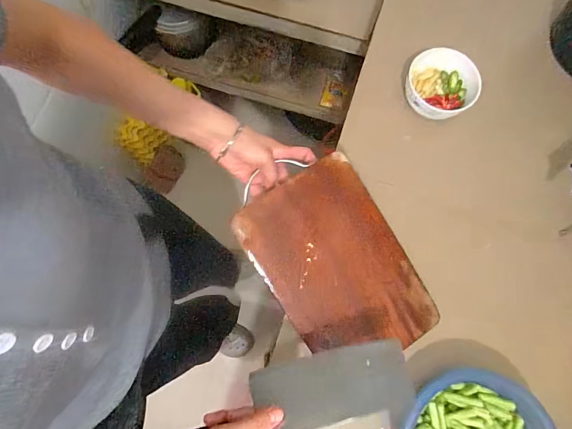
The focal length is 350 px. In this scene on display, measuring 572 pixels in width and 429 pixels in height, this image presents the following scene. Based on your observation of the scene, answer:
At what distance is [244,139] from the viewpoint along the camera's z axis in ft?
1.427

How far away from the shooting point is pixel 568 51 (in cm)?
58.9

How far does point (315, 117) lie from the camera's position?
1167 millimetres

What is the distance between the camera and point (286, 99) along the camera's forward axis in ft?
3.788

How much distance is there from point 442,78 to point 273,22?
45.0cm

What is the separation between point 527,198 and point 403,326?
1.164 ft

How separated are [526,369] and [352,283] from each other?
14.30 inches

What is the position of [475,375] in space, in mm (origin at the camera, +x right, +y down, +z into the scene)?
(240, 204, 445)

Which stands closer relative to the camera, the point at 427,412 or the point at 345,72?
the point at 427,412

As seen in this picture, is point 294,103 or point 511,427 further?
point 294,103

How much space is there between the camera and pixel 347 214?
46.6 cm

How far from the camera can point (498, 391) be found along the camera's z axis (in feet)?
1.453

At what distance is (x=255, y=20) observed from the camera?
84.3 cm

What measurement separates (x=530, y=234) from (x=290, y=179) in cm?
46.4

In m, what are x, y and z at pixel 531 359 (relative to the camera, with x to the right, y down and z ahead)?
(0.403, 0.239, 0.577)

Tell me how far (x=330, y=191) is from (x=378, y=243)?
95 mm

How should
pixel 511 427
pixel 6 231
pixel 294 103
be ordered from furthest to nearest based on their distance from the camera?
pixel 294 103 → pixel 511 427 → pixel 6 231

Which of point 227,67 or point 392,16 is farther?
point 227,67

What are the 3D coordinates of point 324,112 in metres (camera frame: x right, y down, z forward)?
(0.124, -0.331, 1.135)

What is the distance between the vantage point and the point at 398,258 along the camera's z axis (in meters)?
0.475

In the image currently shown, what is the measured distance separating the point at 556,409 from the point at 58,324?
0.661 m

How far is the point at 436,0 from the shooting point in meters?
0.854

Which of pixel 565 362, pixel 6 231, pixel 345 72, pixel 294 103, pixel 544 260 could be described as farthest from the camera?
pixel 294 103
